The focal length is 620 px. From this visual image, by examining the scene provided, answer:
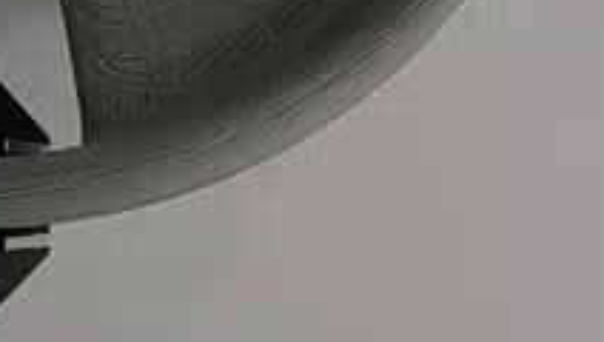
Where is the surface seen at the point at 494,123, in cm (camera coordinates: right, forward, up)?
(10.7, 34.5, 2.6)

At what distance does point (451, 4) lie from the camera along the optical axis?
13.4 centimetres

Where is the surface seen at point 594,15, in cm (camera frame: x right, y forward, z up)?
(16.0, 34.1, 8.5)

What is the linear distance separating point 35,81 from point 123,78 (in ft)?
0.75

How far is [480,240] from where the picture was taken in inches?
13.71

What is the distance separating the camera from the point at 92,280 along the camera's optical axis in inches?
13.81

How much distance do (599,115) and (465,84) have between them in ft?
0.25

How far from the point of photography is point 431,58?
0.34 m

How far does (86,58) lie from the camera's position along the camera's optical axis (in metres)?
0.14

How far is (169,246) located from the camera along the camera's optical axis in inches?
13.77

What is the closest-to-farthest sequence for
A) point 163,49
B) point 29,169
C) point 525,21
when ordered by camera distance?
point 29,169
point 163,49
point 525,21

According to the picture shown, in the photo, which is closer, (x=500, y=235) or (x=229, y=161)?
(x=229, y=161)

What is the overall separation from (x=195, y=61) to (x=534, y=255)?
0.27 meters

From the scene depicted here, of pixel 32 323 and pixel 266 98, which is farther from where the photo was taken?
pixel 32 323

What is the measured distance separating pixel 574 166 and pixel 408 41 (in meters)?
0.25

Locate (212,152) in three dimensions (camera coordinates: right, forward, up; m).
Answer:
(-0.018, 0.123, 0.004)

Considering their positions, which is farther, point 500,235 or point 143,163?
point 500,235

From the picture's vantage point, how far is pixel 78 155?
0.12 meters

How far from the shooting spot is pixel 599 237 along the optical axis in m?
0.35

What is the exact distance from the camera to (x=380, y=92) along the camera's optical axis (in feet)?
1.13

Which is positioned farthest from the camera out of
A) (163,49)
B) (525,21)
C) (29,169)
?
(525,21)

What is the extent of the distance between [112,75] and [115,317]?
24.3 cm

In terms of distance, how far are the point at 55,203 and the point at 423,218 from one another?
0.26 meters
